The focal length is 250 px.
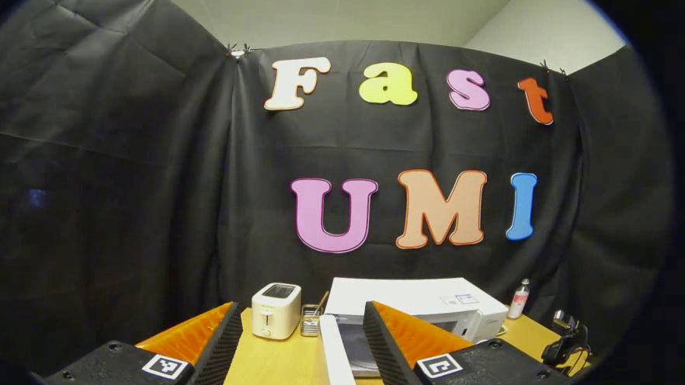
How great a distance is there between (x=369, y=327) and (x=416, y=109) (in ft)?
3.03

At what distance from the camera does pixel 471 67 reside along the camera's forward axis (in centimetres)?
90.7

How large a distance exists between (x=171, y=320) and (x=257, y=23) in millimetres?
1777

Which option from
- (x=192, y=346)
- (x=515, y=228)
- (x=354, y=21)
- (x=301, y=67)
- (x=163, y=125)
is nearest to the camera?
(x=192, y=346)

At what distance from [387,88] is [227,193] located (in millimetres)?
801

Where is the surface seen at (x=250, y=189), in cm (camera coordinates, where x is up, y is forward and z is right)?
(1.5, 89.1, -34.6)

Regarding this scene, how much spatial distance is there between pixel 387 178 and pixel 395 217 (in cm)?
15.7

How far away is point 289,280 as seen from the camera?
853 millimetres

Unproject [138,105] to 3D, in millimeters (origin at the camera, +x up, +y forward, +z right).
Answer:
(284, 474, -550)

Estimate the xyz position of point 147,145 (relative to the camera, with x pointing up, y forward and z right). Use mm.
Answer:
(156, 532, -545)

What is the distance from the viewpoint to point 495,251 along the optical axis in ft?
2.66

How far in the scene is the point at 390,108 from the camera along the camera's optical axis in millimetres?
895

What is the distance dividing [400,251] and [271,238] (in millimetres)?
467

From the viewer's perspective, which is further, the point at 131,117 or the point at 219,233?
the point at 219,233

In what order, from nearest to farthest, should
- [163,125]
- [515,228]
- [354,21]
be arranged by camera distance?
[163,125]
[515,228]
[354,21]

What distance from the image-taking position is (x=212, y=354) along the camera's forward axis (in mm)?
75

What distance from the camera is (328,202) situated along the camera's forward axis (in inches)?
34.10

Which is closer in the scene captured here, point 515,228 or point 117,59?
point 117,59

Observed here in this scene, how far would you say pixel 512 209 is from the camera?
2.678 feet

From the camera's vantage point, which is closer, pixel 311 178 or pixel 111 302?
pixel 111 302

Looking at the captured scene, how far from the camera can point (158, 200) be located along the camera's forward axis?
583 mm

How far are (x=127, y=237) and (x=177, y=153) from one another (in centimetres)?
36.1

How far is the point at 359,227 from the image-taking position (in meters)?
0.85
